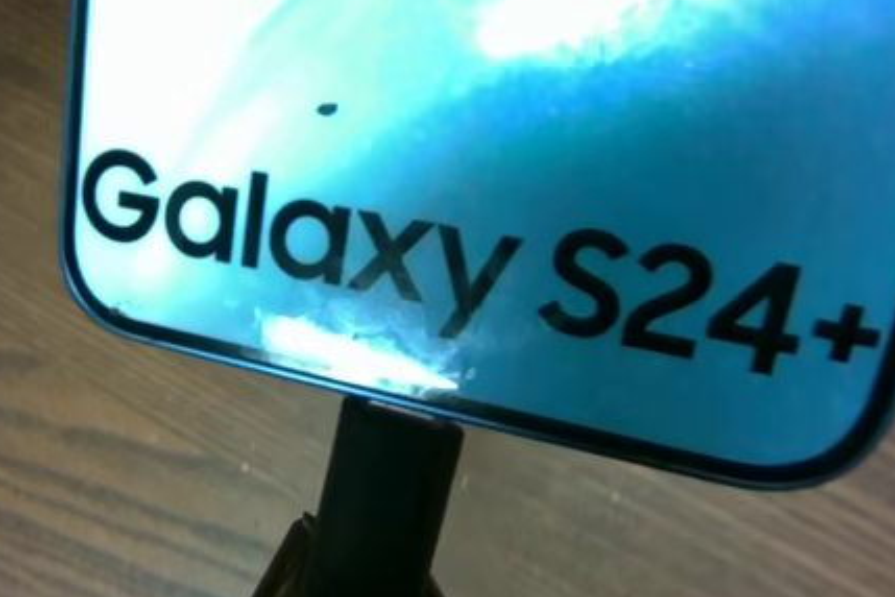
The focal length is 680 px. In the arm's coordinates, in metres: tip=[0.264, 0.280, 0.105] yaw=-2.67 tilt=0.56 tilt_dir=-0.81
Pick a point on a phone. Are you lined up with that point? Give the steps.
Phone: at (530, 184)
Where the gripper would land: (430, 459)
Offset right in the picture ≈ 0.021 m
Offset up in the picture ≈ 0.041 m
Picture right, in the arm's axes = (cos(yaw), sin(yaw)) = (cos(-2.67), sin(-2.67)) = (-0.891, -0.454)
Picture up, in the arm's axes = (-sin(yaw), cos(yaw)) = (0.454, -0.891)
Move = offset right * picture right + offset up * picture up = 0.021 * (-0.891, -0.454) + 0.041 * (0.454, -0.891) = (0.000, -0.046) m
Target = tip + move = (0.264, 0.280) + (0.000, -0.046) = (0.264, 0.234) m
Length of the move = sqrt(0.000^2 + (-0.046)^2) = 0.046 m
Lined up (within 0.02 m)? 0.046 >= 0.02, so no
